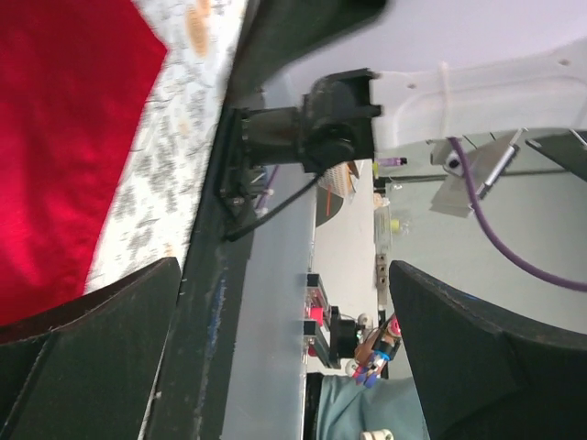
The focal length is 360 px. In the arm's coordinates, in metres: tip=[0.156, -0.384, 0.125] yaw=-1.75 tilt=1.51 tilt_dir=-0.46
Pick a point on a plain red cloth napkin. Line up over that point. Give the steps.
Plain red cloth napkin: at (80, 61)
Going straight down, the gripper lands at: (76, 278)
Error right in the image ≈ -0.037 m
Error up in the image ≈ 0.101 m
Image right, in the arm's axes = (cos(yaw), sin(yaw)) = (cos(-1.75), sin(-1.75)) = (-0.178, -0.984)
Image up, in the arm's axes = (-sin(yaw), cos(yaw)) = (0.984, -0.178)
Move = error right × image right + error up × image up = -0.037 × (-0.178, -0.984) + 0.101 × (0.984, -0.178) = (0.106, 0.018) m
Target = tip + move = (0.156, -0.384) + (0.106, 0.018) = (0.262, -0.366) m
Length of the move = √(0.106² + 0.018²) = 0.108 m
Lined up to begin with (within 0.02 m)? 0.108 ≥ 0.02, so no
